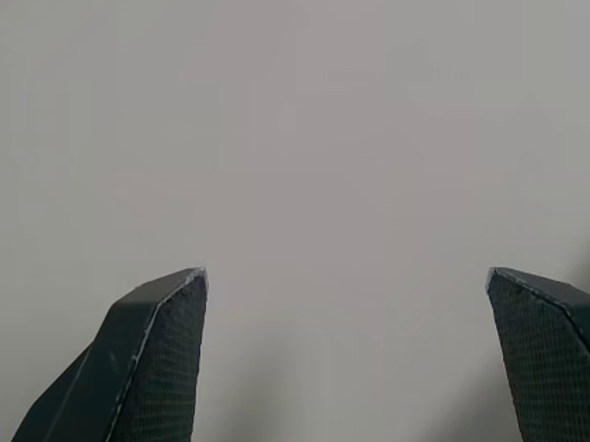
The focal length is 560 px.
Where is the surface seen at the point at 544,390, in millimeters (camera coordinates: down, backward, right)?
(25, -78, 36)

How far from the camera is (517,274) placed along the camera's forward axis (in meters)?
0.097

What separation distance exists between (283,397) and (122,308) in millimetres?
94

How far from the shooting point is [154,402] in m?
0.069

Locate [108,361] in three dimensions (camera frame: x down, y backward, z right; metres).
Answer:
(0.017, -0.065, -0.022)

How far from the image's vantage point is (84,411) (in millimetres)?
60

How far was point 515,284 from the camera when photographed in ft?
0.302

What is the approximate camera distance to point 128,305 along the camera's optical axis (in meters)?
0.076

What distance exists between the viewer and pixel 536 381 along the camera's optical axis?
0.082 metres

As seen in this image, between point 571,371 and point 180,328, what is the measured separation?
56mm

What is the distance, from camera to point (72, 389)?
63 millimetres

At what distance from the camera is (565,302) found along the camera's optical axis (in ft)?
0.252

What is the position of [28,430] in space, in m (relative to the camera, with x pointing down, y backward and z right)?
(0.023, -0.060, -0.030)

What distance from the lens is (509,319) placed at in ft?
0.311
